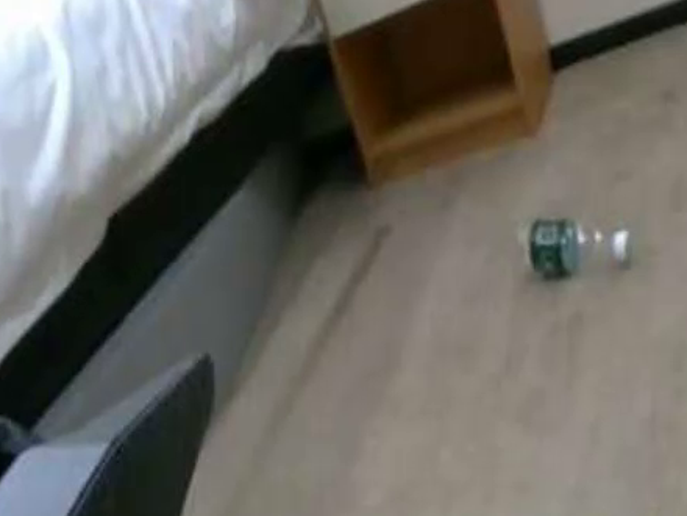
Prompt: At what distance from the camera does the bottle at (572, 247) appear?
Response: About 1.10 meters from the camera.

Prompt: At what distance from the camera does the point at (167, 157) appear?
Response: About 1.26 meters from the camera.

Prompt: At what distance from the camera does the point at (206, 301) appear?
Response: About 1.34 meters from the camera.

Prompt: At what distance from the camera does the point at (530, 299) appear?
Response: About 1.12 meters from the camera.

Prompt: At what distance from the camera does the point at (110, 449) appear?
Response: About 0.10 meters from the camera.

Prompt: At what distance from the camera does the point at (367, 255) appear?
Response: About 1.52 meters from the camera.

